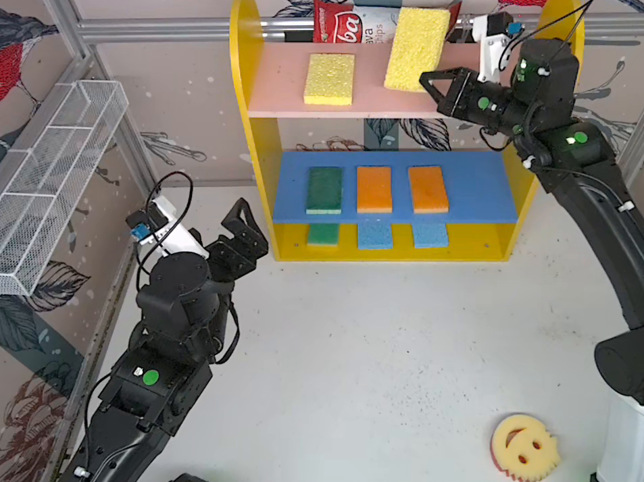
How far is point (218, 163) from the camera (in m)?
1.234
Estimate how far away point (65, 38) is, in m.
0.933
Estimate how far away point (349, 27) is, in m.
0.873
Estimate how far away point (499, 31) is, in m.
0.647
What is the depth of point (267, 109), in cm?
77.1
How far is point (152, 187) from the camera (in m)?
1.258
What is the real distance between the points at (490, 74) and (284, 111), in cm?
31.4
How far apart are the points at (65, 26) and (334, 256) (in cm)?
68.2
